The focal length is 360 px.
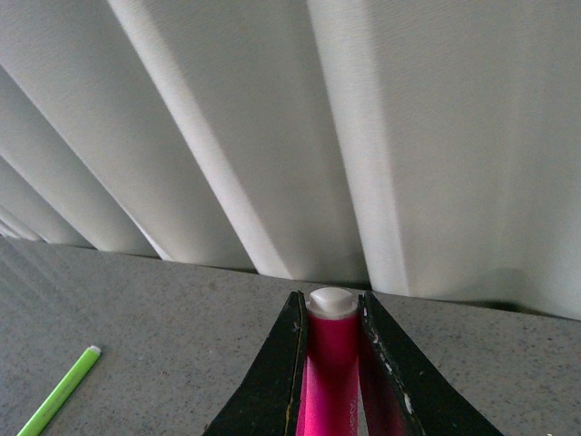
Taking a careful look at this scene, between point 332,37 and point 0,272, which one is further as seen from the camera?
point 0,272

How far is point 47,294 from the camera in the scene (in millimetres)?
524

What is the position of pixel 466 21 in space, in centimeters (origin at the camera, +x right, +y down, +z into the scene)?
(9.1, -10.4, 18.5)

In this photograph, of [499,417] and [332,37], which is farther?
[499,417]

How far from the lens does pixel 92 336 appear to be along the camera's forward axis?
1.414ft

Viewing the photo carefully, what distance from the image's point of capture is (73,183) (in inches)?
17.63

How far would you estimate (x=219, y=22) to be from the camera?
244mm

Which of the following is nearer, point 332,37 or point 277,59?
point 332,37

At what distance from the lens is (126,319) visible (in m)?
0.435

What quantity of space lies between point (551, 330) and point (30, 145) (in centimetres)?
54.3

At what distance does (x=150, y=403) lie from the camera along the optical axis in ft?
1.106

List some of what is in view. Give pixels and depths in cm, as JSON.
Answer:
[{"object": "pink pen", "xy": [331, 364], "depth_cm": 9.0}]

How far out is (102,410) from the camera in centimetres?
34.8

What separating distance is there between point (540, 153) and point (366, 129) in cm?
12.9

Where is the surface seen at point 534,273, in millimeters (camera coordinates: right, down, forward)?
(209, 44, 308)

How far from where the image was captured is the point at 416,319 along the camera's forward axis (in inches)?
12.51

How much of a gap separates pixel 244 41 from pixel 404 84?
0.407ft

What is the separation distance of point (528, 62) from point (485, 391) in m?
0.223
